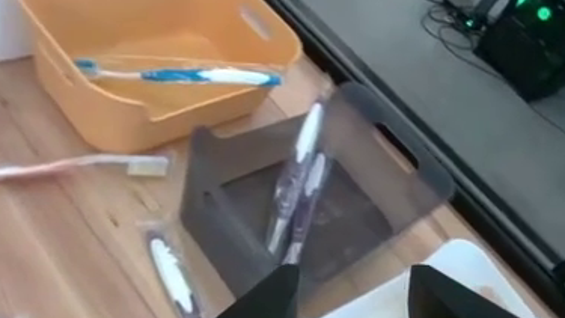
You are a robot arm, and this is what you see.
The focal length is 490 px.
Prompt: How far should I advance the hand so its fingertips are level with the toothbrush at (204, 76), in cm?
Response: 33.6

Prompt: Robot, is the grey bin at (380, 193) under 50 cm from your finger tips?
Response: yes

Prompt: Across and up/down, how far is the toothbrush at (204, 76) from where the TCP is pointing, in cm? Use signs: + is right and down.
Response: [-10.2, -0.8]

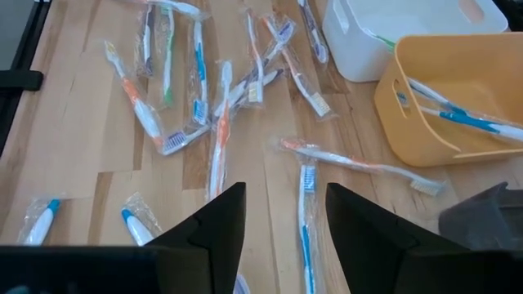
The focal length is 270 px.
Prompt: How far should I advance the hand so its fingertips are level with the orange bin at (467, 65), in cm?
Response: 26.6

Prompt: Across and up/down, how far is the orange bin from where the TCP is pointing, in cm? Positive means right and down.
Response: [25.9, -3.6]

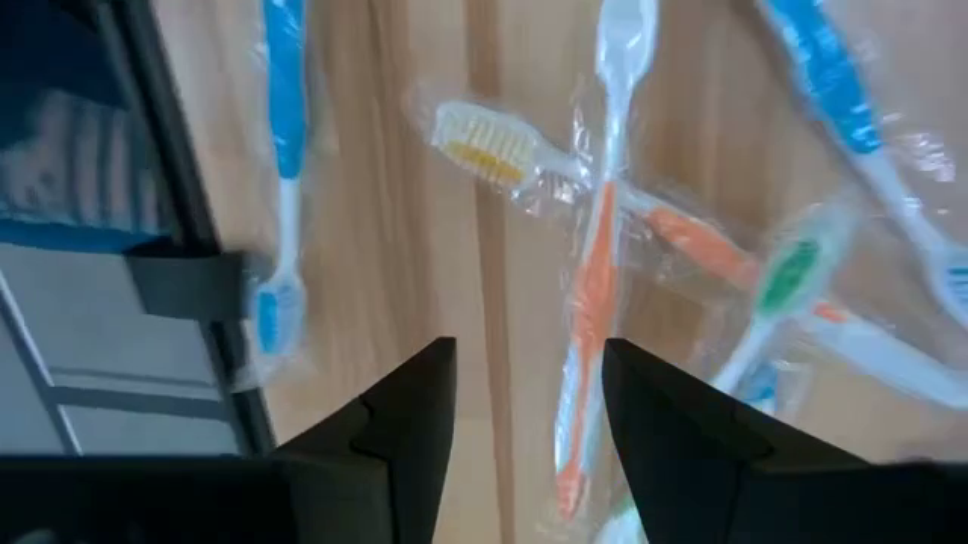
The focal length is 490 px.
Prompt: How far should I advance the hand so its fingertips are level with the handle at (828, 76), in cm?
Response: 3.2

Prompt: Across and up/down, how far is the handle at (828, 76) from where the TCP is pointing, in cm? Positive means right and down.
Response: [7.3, -5.9]

